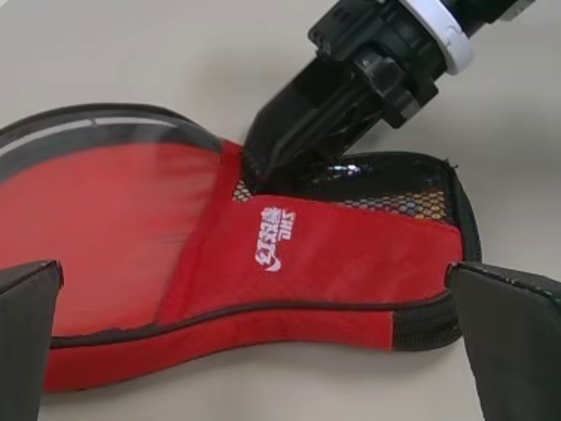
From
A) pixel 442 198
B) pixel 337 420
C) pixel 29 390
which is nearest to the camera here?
pixel 29 390

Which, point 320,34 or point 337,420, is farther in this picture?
point 320,34

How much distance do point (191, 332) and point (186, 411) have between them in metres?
0.030

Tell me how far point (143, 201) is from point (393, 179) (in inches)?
4.80

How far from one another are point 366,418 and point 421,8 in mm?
170

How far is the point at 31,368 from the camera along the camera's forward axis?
3.20 inches

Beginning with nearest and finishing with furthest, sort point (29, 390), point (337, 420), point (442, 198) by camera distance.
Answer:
point (29, 390)
point (337, 420)
point (442, 198)

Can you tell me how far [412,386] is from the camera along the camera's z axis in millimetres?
225

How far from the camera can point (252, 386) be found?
0.228 metres

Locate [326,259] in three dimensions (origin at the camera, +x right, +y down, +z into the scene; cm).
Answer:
(1.8, 2.0, 23.9)

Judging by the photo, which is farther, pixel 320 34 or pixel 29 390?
pixel 320 34

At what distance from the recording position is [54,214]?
29.4 cm

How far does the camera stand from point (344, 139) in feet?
0.944

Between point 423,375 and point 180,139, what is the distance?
7.17 inches

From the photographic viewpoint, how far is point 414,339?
0.227 m

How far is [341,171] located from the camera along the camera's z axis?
28.5 centimetres

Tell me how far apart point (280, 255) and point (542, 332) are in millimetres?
167

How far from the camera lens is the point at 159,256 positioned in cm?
26.1

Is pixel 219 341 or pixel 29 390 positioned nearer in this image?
pixel 29 390

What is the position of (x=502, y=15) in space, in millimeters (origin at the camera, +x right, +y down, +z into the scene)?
(101, -90, 287)

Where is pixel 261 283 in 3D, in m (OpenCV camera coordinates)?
(-0.008, 0.029, 0.234)

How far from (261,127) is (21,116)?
0.191 metres

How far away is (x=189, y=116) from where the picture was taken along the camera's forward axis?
363 millimetres
